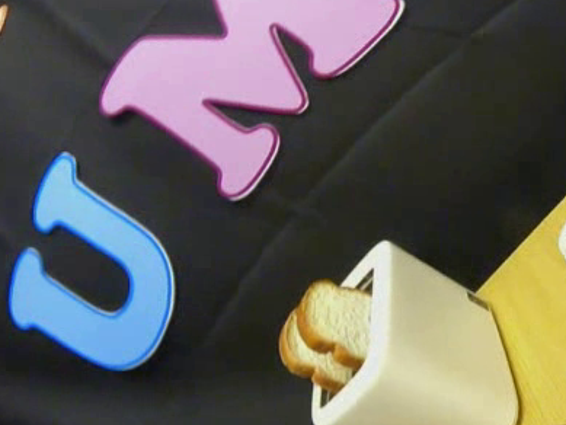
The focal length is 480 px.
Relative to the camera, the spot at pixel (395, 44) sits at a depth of 57.9 cm.
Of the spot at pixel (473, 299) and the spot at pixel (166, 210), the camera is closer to the spot at pixel (473, 299).
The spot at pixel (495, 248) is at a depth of 60.9 cm.
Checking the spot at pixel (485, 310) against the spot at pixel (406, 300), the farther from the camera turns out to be the spot at pixel (485, 310).
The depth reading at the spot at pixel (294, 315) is 40.0 cm.
